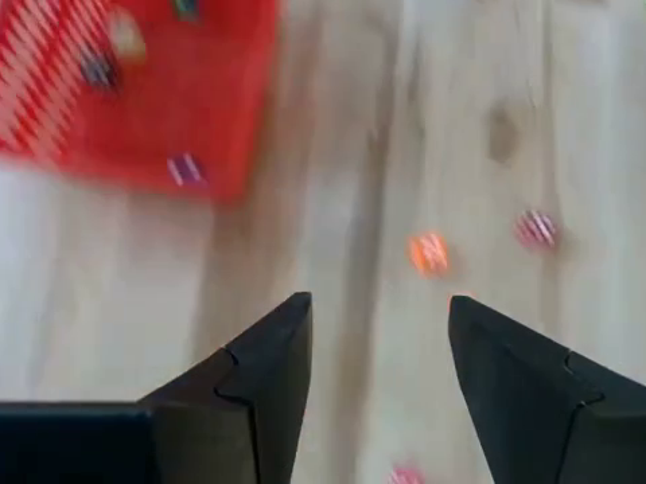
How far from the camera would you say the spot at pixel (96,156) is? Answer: 23 cm.
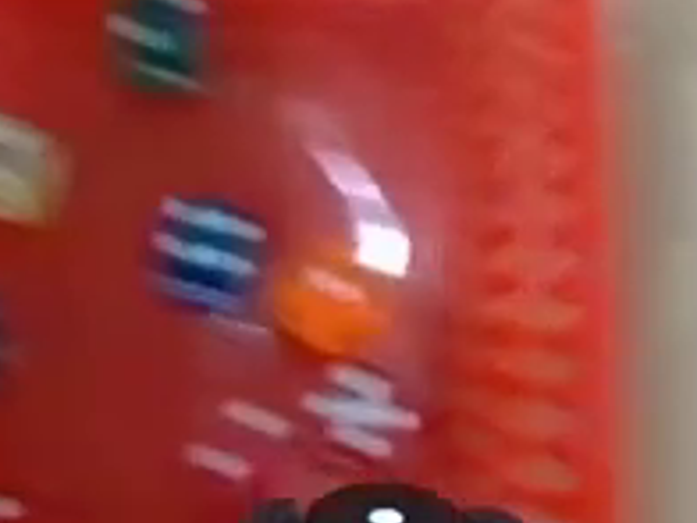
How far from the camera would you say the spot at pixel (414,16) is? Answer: 20 cm.
